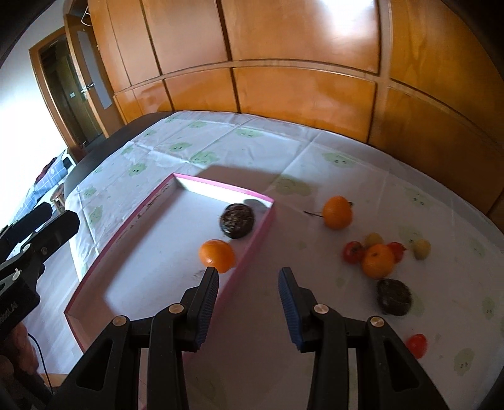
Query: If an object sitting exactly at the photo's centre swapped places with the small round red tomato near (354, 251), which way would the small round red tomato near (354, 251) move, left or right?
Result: left
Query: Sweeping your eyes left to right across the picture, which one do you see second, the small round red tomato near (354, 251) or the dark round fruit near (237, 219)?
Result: the small round red tomato
